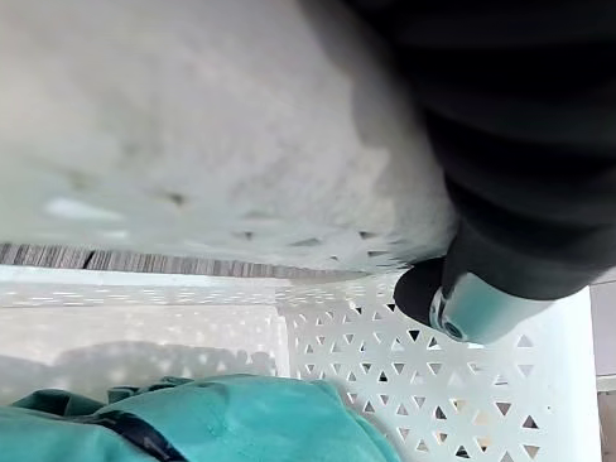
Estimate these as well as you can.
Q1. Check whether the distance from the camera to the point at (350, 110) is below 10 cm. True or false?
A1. true

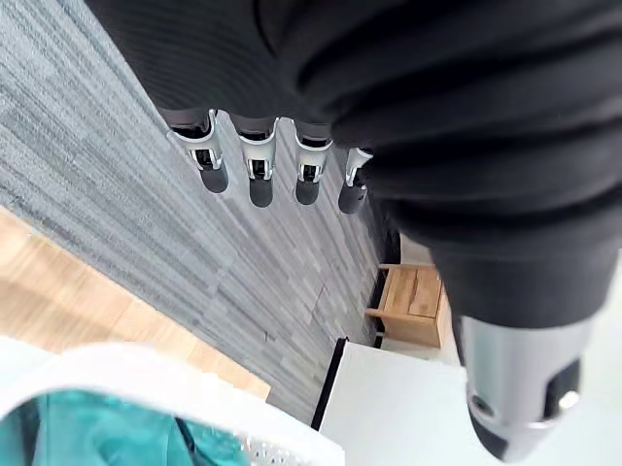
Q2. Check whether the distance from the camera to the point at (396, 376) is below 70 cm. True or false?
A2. false

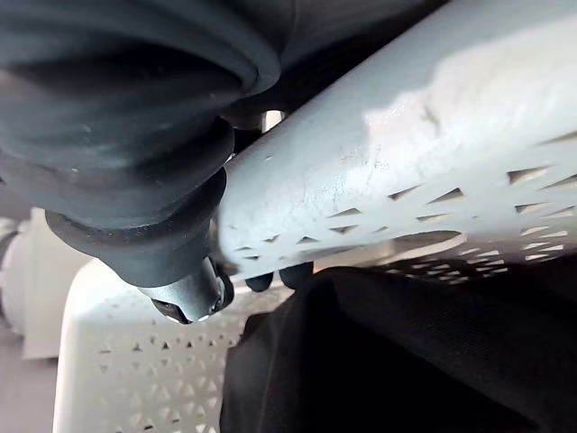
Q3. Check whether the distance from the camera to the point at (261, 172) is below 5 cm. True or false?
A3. false

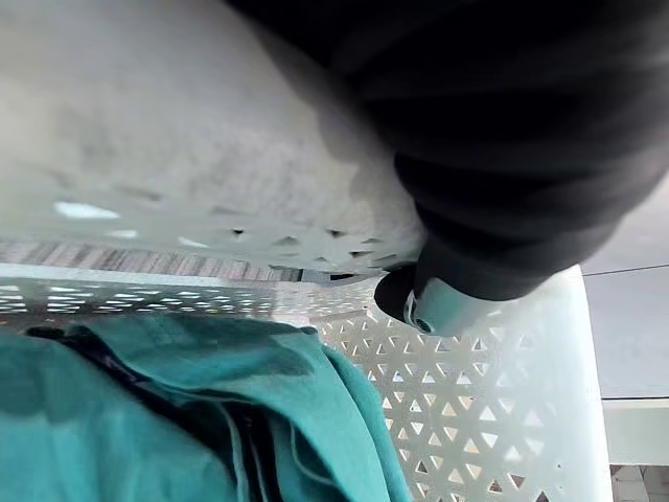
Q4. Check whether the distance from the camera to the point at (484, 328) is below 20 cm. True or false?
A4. true

